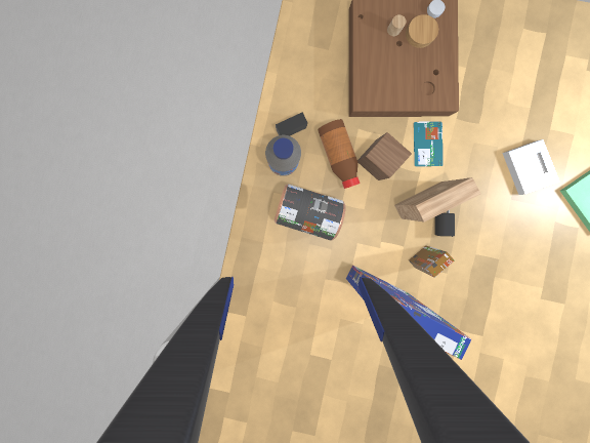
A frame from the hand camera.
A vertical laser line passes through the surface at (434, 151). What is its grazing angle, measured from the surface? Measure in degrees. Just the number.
90

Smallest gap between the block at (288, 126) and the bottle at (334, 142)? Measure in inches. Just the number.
0.8

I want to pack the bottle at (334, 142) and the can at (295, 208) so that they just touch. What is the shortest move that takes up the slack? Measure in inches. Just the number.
0.9

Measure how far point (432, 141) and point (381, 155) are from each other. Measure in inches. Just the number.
5.3

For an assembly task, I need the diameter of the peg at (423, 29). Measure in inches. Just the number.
2.1

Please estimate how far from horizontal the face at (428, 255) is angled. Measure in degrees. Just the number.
90

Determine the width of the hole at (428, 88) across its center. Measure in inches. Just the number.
1.0

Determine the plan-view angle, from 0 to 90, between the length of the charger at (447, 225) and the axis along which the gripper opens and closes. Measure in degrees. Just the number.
89

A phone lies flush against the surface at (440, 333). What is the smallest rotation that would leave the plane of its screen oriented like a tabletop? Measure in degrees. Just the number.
0

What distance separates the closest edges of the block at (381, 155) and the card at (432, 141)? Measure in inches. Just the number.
1.2

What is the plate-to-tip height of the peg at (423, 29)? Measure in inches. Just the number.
0.5

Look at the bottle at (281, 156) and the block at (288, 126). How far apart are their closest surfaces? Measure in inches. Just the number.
0.5

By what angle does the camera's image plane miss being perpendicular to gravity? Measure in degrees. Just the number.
5

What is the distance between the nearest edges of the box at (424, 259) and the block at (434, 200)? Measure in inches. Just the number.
2.6

